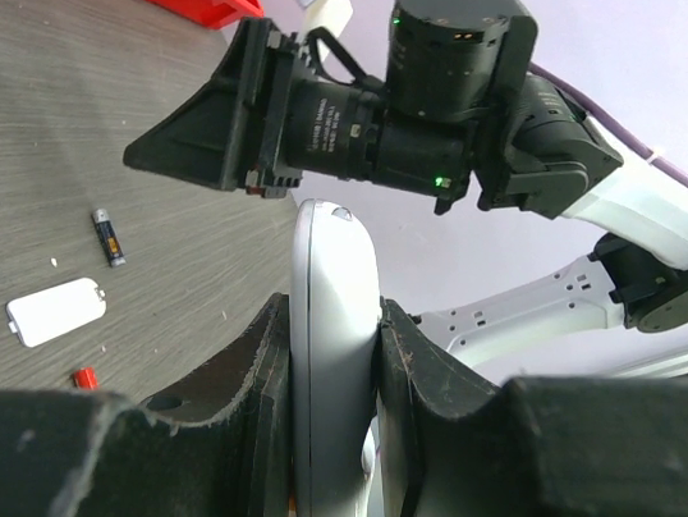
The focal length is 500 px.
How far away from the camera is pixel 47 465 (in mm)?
31

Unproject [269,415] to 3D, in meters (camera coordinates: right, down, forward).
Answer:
(-0.012, 0.024, 0.079)

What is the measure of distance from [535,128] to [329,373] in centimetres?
23.6

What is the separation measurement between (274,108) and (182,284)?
205mm

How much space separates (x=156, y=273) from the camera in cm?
40.0

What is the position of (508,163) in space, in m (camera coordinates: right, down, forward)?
(0.092, -0.053, 0.278)

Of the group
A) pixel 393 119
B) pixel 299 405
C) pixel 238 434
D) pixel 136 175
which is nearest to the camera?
pixel 238 434

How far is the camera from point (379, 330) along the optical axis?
0.380 ft

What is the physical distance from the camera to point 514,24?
231 mm

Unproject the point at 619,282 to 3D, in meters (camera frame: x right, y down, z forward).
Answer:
(0.257, 0.022, 0.464)

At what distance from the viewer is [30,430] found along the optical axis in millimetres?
32

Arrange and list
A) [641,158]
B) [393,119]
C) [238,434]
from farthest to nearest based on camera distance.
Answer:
[641,158] > [393,119] > [238,434]

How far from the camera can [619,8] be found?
0.695 meters

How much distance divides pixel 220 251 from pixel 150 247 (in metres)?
0.111

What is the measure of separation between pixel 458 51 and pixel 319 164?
10.8cm

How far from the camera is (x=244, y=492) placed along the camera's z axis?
0.067 meters

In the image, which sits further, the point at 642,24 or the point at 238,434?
the point at 642,24

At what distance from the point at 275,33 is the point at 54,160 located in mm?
182

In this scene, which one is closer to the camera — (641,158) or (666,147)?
(641,158)

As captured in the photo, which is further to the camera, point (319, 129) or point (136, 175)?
point (136, 175)

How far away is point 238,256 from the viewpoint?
54.6 centimetres

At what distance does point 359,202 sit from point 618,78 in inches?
16.69

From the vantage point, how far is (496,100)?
0.869ft
